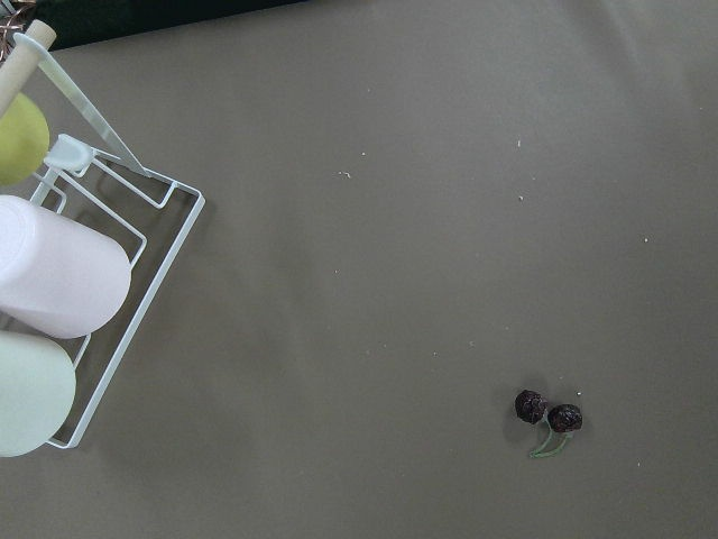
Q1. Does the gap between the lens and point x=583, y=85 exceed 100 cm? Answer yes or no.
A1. no

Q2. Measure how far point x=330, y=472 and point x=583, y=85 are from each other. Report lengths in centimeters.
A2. 43.0

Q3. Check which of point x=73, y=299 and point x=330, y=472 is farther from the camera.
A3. point x=330, y=472

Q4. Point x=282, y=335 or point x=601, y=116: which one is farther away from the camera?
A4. point x=601, y=116

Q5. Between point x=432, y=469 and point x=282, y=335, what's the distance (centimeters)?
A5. 16.2

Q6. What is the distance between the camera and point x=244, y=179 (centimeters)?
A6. 47.1

